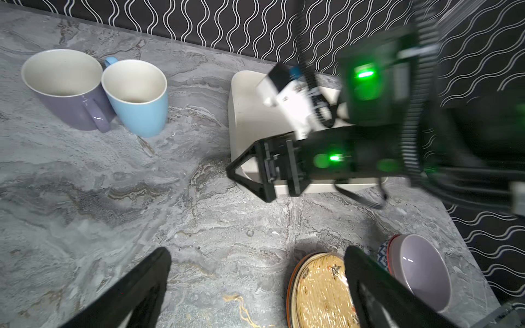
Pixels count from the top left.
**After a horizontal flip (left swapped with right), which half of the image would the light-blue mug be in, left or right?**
Right

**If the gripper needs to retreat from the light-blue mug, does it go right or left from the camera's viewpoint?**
Right

